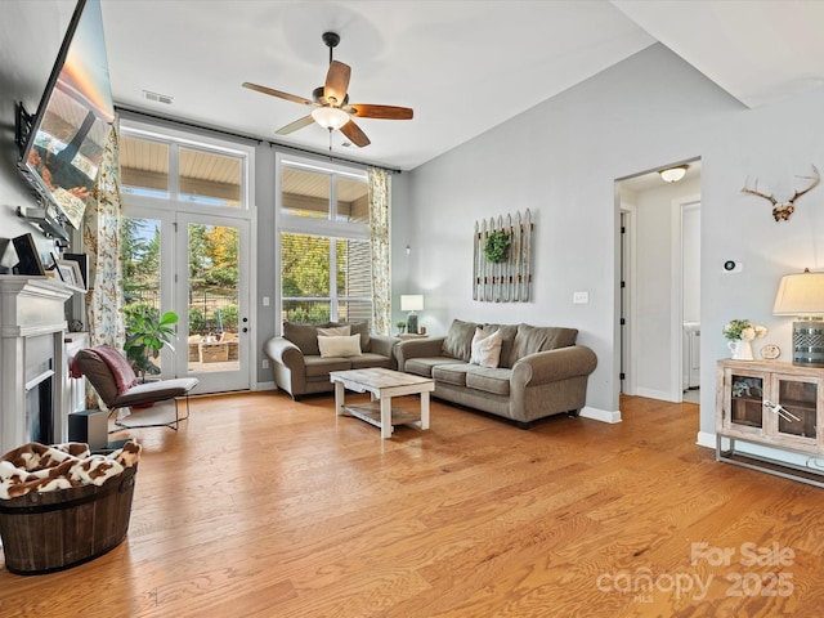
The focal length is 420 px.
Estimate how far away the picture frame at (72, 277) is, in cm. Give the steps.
Opposite edges: (56, 261), (85, 291)
Real size ≈ 33.7 cm
Size in pixels = √((85 - 56)² + (291 - 261)²) = 42 px
Depth = focal length · real size / size in pixels = 420 · 33.7 / 42 = 337.0 cm
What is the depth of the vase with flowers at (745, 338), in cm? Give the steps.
Opposite edges: (722, 331), (767, 331)
Real size ≈ 31.7 cm
Size in pixels = 767 - 722 = 45 px
Depth = focal length · real size / size in pixels = 420 · 31.7 / 45 = 295.9 cm
